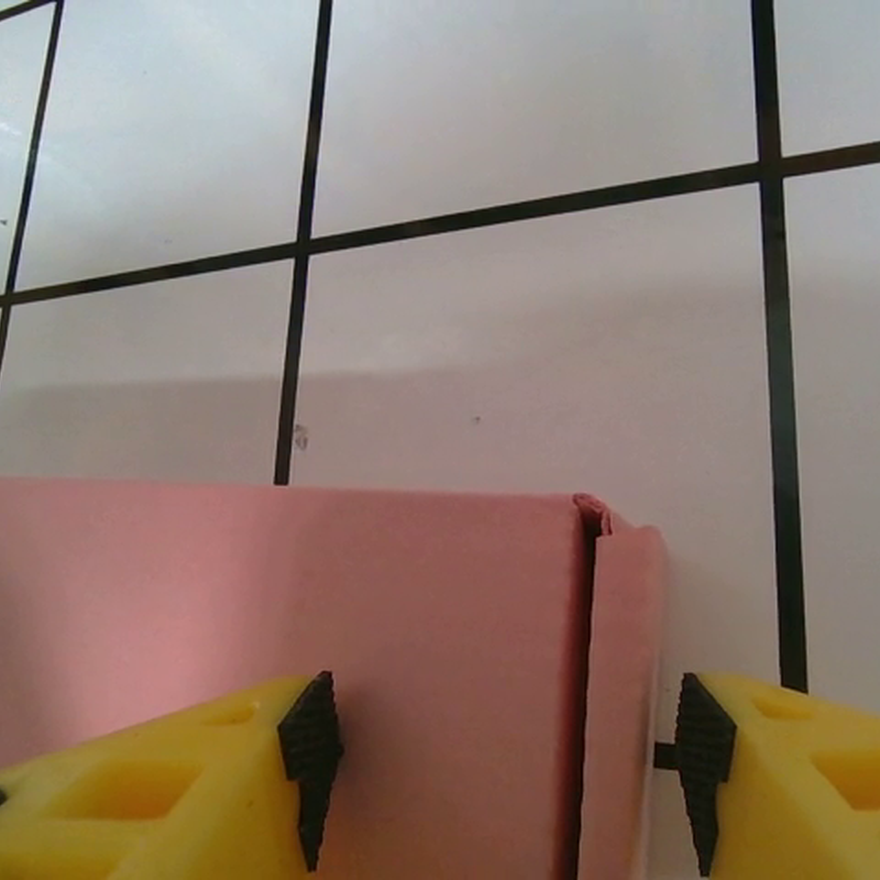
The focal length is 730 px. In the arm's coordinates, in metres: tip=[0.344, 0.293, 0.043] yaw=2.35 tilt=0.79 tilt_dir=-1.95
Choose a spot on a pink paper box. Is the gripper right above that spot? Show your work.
Pink paper box: pixel (484, 624)
Going straight down, the gripper lands at: (506, 715)
Error right in the image ≈ 0.000 m
Error up in the image ≈ 0.011 m
Image right, in the arm's axes = (cos(yaw), sin(yaw)) = (cos(2.35), sin(2.35)) = (-0.703, 0.711)
Image up, in the arm's axes = (-sin(yaw), cos(yaw)) = (-0.711, -0.703)
Move = error right × image right + error up × image up = 0.000 × (-0.703, 0.711) + 0.011 × (-0.711, -0.703) = (-0.008, -0.008) m
Goal = tip + move = (0.344, 0.293) + (-0.008, -0.008) = (0.336, 0.285) m
Distance to move = √((-0.008)² + (-0.008)²) = 0.011 m
Lined up (within 0.02 m)? 0.011 < 0.02, so yes
